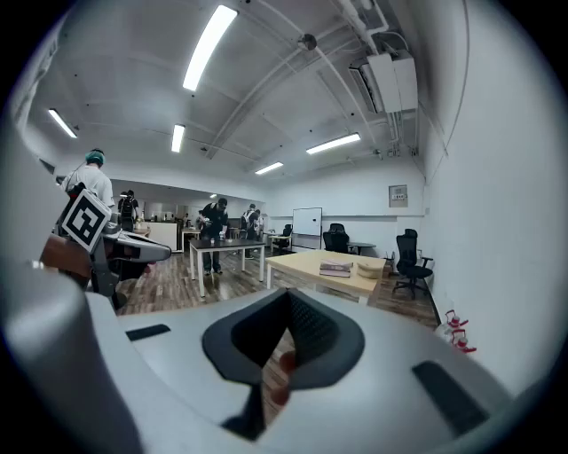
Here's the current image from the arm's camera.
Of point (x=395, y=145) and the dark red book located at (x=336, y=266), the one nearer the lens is the dark red book located at (x=336, y=266).
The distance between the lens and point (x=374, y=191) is 3.14 meters.
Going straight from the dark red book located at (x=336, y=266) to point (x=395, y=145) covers 3.29 meters.
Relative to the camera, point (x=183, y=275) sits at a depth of 2.18 meters.
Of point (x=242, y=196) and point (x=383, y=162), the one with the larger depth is point (x=242, y=196).
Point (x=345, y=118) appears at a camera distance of 2.22 meters.
